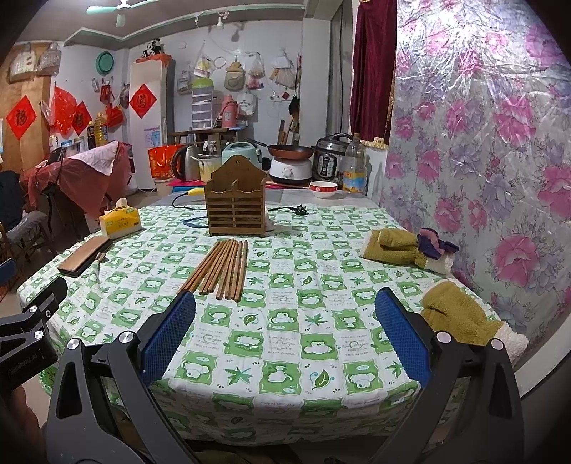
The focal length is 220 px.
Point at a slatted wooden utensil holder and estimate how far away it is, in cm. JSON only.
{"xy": [235, 193], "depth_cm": 51.0}
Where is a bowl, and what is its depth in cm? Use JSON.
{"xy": [322, 189], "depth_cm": 91.6}
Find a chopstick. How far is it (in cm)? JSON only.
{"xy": [244, 258], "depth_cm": 44.6}
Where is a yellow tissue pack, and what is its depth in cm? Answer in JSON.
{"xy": [121, 221], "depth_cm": 49.4}
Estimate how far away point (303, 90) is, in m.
2.114
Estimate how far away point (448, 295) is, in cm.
24.8
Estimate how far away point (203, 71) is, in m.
2.073
